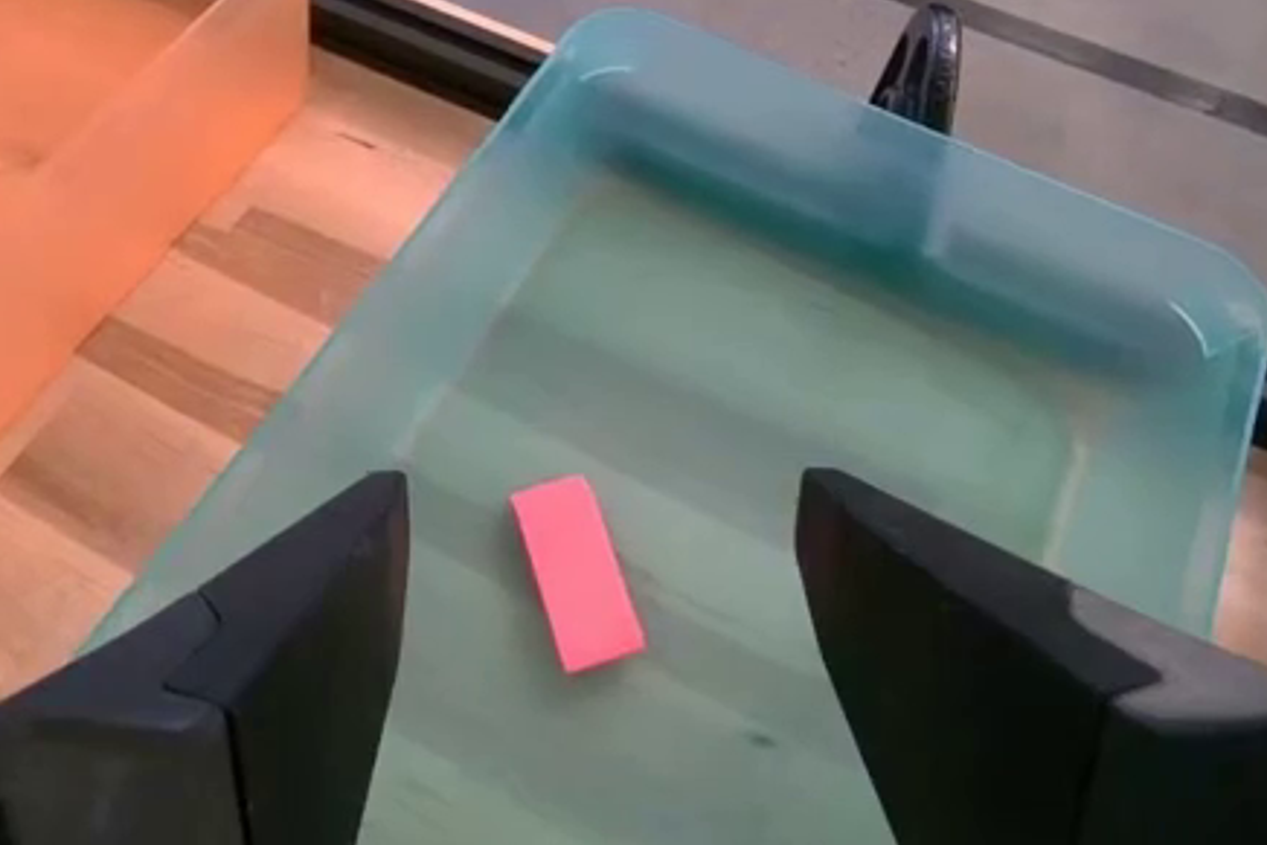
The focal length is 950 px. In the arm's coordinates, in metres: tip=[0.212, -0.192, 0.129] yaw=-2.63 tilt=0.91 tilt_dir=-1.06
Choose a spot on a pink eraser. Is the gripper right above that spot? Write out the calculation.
Pink eraser: at (597, 625)
Going straight down, the gripper lands at: (564, 729)
Error right in the picture ≈ 0.008 m
Error up in the picture ≈ 0.023 m
Picture right, in the arm's axes = (cos(yaw), sin(yaw)) = (cos(-2.63), sin(-2.63)) = (-0.872, -0.490)
Picture up, in the arm's axes = (-sin(yaw), cos(yaw)) = (0.490, -0.872)
Move = error right × picture right + error up × picture up = 0.008 × (-0.872, -0.490) + 0.023 × (0.490, -0.872) = (0.004, -0.024) m
New position = tip + move = (0.212, -0.192) + (0.004, -0.024) = (0.216, -0.216) m
Length of the move = √(0.004² + (-0.024)²) = 0.024 m
Lined up (within 0.02 m)? 0.024 ≥ 0.02, so no
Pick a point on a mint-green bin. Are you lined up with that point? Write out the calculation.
Mint-green bin: at (730, 286)
Going straight down, the gripper lands at: (564, 729)
Error right in the picture ≈ 0.054 m
Error up in the picture ≈ 0.130 m
Picture right, in the arm's axes = (cos(yaw), sin(yaw)) = (cos(-2.63), sin(-2.63)) = (-0.872, -0.490)
Picture up, in the arm's axes = (-sin(yaw), cos(yaw)) = (0.490, -0.872)
Move = error right × picture right + error up × picture up = 0.054 × (-0.872, -0.490) + 0.130 × (0.490, -0.872) = (0.017, -0.140) m
New position = tip + move = (0.212, -0.192) + (0.017, -0.140) = (0.229, -0.332) m
Length of the move = √(0.017² + (-0.140)²) = 0.141 m
Lined up (within 0.02 m)? 0.141 ≥ 0.02, so no
